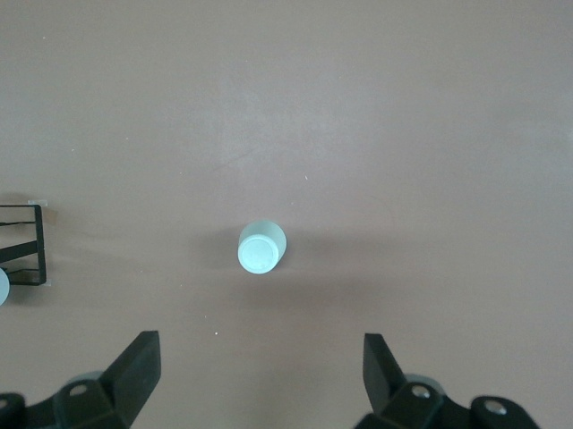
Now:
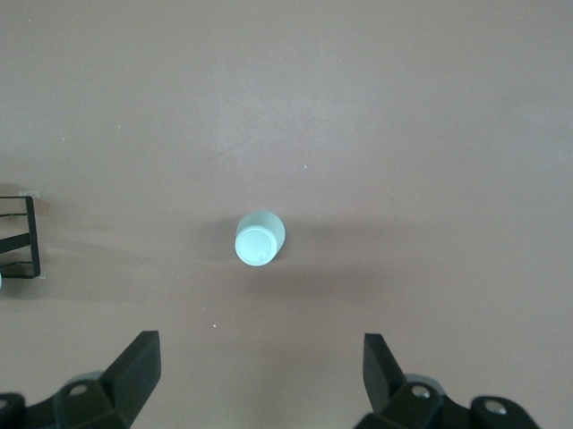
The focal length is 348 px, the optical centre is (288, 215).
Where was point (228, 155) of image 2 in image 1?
[232, 166]
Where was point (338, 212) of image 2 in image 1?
[338, 222]
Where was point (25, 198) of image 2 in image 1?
[34, 207]
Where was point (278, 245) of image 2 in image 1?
[280, 254]
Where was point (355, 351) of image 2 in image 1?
[355, 359]
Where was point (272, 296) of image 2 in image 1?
[273, 304]
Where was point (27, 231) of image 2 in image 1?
[34, 238]
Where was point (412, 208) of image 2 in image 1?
[410, 219]
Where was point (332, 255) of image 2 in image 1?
[332, 264]
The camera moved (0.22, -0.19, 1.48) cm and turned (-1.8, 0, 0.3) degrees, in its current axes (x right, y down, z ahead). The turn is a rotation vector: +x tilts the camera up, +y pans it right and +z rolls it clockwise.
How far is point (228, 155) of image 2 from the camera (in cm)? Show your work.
Same point in image 1: (232, 166)
Lens distortion: small
Corrected for the turn = (232, 166) rotated by (1.8, 0, -0.3) degrees = (231, 155)
Parallax in x = 231 - 228 = 3 px, too small to triangulate
Depth by eye ≈ 52.6 cm
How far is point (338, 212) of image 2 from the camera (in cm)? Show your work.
Same point in image 1: (338, 222)
Lens distortion: small
Corrected for the turn = (338, 222) rotated by (1.8, 0, -0.3) degrees = (338, 211)
Parallax in y = 211 - 212 = -1 px, too small to triangulate
Depth by eye ≈ 53.8 cm
